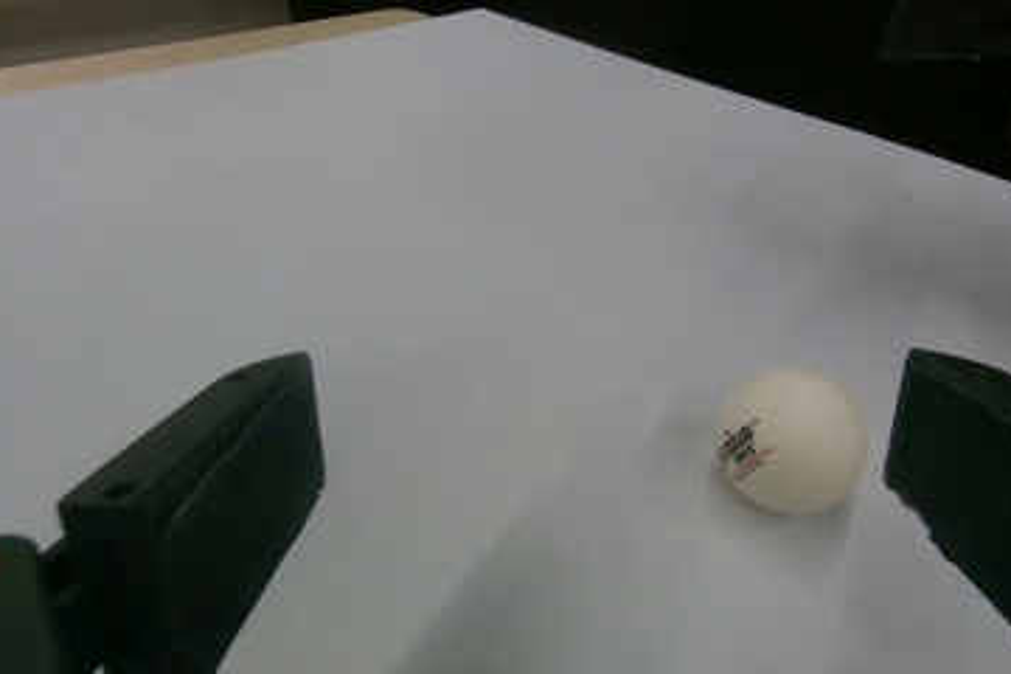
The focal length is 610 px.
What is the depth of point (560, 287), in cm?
24.6
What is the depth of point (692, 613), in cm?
15.3
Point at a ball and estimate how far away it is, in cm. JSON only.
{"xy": [793, 439], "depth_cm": 15.4}
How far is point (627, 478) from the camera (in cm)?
18.0
